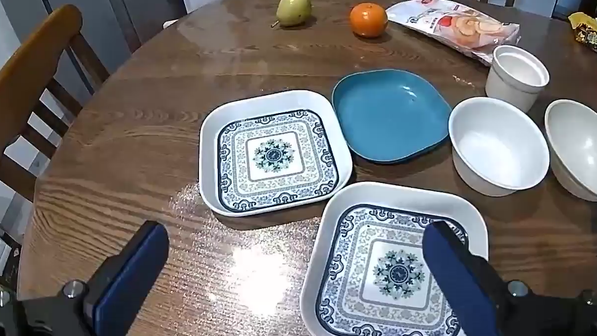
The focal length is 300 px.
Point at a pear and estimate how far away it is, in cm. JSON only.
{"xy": [293, 8], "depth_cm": 46.9}
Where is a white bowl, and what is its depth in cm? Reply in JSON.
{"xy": [499, 146], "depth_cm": 28.9}
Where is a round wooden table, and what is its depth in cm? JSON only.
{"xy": [140, 160], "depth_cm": 33.0}
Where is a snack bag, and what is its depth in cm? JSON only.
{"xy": [457, 27], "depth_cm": 39.7}
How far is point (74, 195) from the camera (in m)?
0.300
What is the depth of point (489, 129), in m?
0.295
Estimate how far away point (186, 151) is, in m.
0.334
